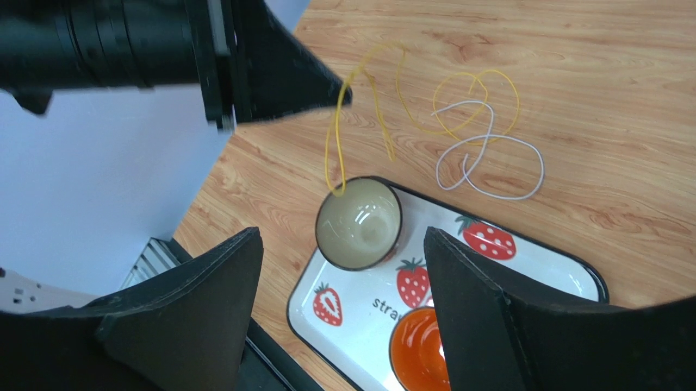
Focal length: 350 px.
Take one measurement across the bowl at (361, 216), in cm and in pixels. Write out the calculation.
Actual size ≈ 12.7 cm
Opposite edges: (345, 269), (372, 178)
Apparent size = √((372 − 345)² + (269 − 178)²) = 95 px
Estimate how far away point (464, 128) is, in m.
0.510
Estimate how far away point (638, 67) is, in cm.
42.0
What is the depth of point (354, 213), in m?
0.523
